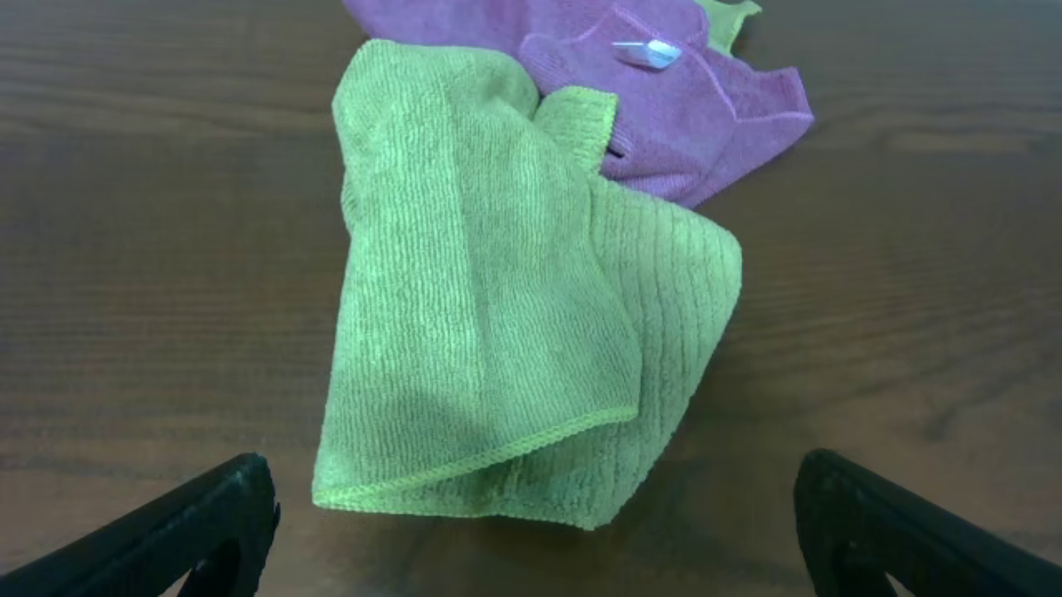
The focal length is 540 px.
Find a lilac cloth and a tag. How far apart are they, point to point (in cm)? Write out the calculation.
Lilac cloth: pixel (714, 115), depth ~ 29.0 cm
Tag: pixel (654, 55), depth ~ 28.3 cm
Offset in the image plane ~ 4.5 cm
Depth offset = 29.0 - 28.3 = 0.7 cm
Distance = sqrt(offset in the image plane**2 + depth offset**2) = sqrt(4.5**2 + 0.7**2) = 4.6 cm
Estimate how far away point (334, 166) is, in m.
0.27
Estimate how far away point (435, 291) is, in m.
0.17
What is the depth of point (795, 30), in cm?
39.4
